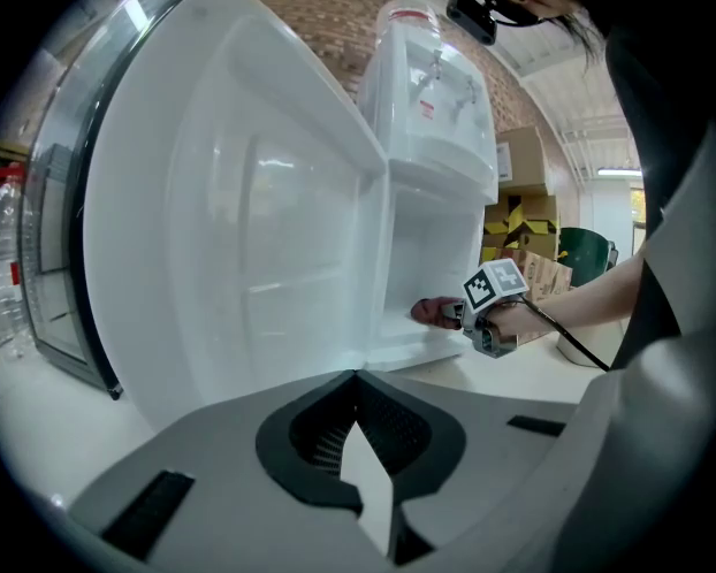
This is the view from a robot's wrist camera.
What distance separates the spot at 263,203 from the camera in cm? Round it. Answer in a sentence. From the lens, the spot at 263,203 is about 11 cm away.
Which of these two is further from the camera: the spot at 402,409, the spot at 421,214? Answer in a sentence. Looking at the spot at 402,409 and the spot at 421,214, the one further back is the spot at 421,214.
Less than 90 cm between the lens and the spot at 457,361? Yes.
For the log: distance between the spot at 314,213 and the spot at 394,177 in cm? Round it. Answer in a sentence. A string stretched from the spot at 314,213 to the spot at 394,177 would measure 19 cm.
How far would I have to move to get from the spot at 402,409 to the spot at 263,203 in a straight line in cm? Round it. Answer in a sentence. As the crow flies, the spot at 402,409 to the spot at 263,203 is 15 cm.
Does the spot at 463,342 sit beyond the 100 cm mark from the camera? No.
